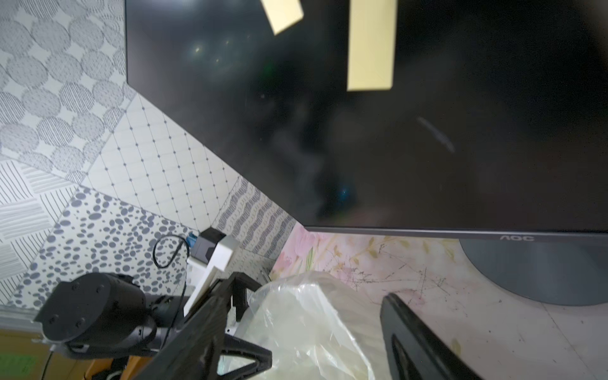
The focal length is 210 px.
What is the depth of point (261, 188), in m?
0.369
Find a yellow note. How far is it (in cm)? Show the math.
Location: (372, 27)
Edges: (349, 44), (395, 46)
Size in the image = √((395 - 349)² + (46 - 44)²) = 46 px
Actual size ≈ 2.0 cm
Depth = focal length · actual size / size in the image = 210 · 2.0 / 46 = 9.1 cm
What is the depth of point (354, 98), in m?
0.159
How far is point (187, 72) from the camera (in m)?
0.214
